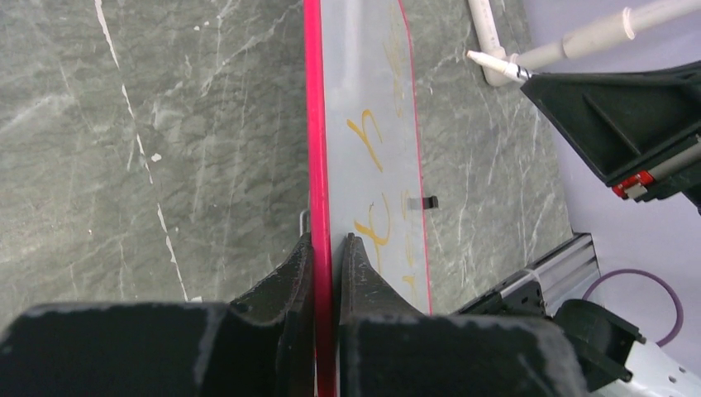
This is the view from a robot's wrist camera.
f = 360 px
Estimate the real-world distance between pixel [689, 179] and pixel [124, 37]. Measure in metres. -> 0.396 m
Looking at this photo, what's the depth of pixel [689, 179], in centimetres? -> 19.2 cm
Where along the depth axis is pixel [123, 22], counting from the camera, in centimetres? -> 28.4 cm
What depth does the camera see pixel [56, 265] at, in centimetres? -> 25.3 cm
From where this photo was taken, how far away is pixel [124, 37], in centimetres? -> 28.4 cm
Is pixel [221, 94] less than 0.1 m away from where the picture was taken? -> no
